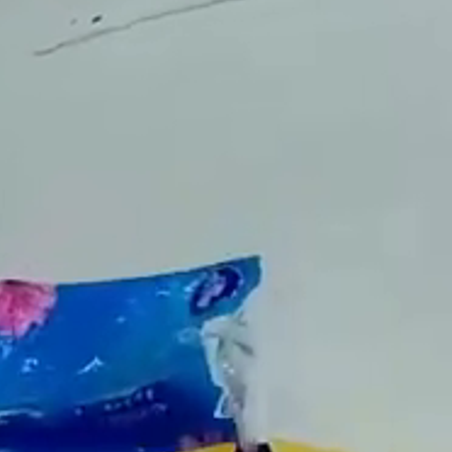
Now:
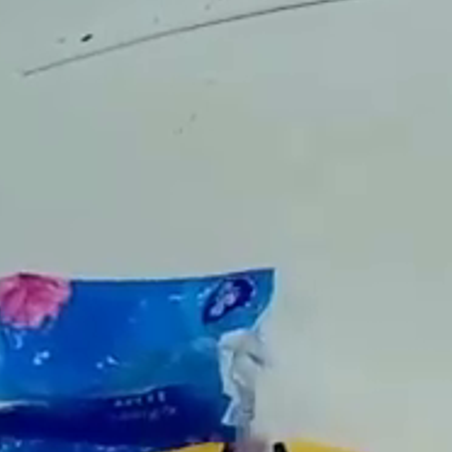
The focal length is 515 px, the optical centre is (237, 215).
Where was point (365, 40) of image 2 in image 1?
[362, 15]
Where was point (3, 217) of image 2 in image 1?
[13, 183]
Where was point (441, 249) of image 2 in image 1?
[427, 199]
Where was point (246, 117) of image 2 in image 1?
[246, 86]
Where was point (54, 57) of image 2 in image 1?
[66, 39]
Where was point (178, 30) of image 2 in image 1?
[185, 11]
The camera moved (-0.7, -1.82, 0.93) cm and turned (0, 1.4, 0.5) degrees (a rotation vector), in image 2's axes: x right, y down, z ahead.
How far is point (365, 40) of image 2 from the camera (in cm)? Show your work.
Same point in image 1: (362, 15)
Lens distortion: too large to triangulate
Estimated depth ≈ 26.7 cm
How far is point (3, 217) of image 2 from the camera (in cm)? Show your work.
Same point in image 1: (13, 183)
Lens distortion: too large to triangulate
Estimated depth ≈ 26.5 cm
